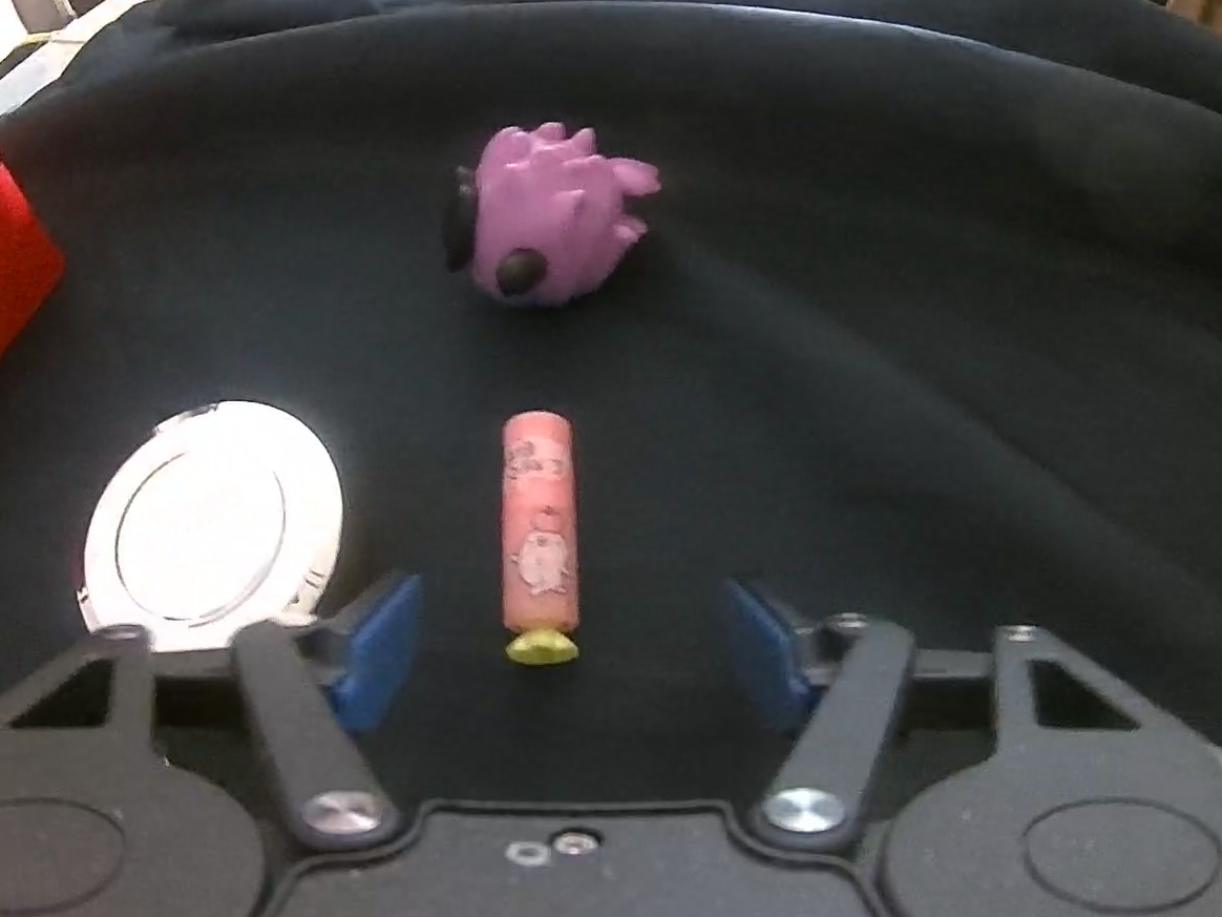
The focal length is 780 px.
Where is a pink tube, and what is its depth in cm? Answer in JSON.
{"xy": [539, 486], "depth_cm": 18.2}
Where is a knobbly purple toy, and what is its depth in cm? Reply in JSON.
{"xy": [539, 226], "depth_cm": 19.8}
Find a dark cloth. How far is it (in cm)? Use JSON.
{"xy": [1011, 297], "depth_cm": 21.1}
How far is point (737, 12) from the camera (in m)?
0.218
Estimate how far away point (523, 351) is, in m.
0.219
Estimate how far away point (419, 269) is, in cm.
24.0
